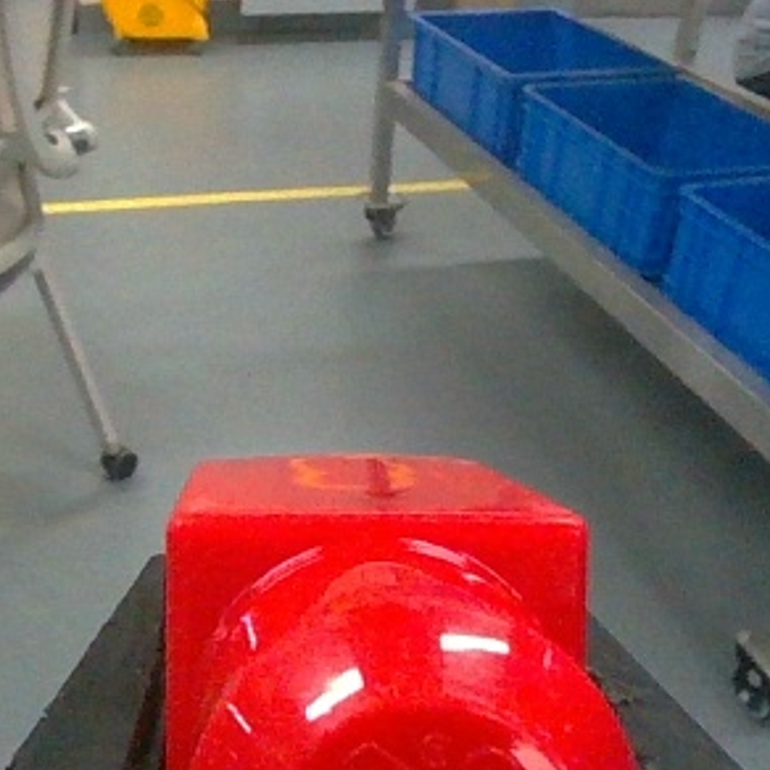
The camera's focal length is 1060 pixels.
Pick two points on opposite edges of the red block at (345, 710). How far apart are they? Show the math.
Physical span ≈ 3.1 cm
Edge pixels: (164, 710), (613, 710)
Span in pixels = 613 − 164 = 449 px
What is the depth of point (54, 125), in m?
1.400
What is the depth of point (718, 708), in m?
1.376
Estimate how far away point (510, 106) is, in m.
1.892
